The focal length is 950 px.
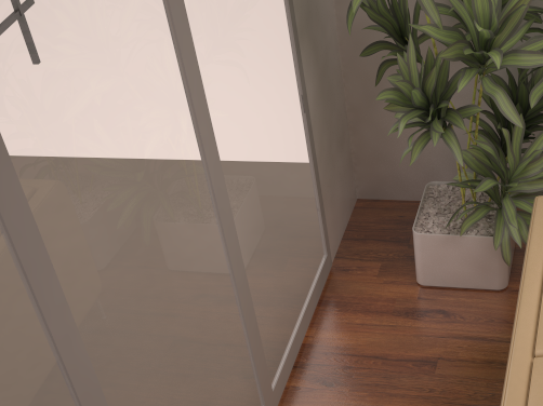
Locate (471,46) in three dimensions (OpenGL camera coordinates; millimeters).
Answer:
(731, 564, -3582)

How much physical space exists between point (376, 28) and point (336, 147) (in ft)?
2.59

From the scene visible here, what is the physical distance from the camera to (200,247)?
123 inches

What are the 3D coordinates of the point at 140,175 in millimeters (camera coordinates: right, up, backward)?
(-366, 74, -2710)

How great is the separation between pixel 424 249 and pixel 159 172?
6.03ft

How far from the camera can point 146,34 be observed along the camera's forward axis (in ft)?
8.98

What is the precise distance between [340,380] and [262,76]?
4.33ft

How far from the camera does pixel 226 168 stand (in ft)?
10.9

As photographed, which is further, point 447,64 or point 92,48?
point 447,64

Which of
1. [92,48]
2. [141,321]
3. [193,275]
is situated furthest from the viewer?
[193,275]

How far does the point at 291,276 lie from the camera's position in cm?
406

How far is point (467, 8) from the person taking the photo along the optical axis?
11.4 feet

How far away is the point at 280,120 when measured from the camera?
152 inches

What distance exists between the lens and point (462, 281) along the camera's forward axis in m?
4.36

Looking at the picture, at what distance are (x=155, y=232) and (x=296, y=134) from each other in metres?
1.39

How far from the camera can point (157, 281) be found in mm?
2826

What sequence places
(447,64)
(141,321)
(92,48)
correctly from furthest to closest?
(447,64), (141,321), (92,48)

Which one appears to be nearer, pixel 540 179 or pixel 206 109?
pixel 206 109

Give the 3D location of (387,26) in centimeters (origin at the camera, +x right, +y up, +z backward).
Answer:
(47, 71, -398)

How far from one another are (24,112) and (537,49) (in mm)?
2110

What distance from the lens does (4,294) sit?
2.10m

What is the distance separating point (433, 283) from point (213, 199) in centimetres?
157
